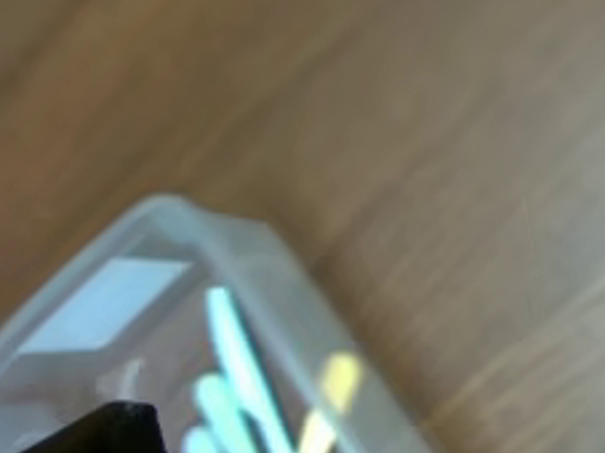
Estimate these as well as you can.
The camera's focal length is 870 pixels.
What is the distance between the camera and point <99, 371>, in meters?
Maybe 0.605m.
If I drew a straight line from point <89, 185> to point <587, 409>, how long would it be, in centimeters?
About 36.1cm apart.
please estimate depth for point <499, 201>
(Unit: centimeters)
About 47.8cm from the camera.
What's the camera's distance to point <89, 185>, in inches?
It's about 24.7in away.
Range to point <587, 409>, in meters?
Its depth is about 0.450m.
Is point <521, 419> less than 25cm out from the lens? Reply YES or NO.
NO
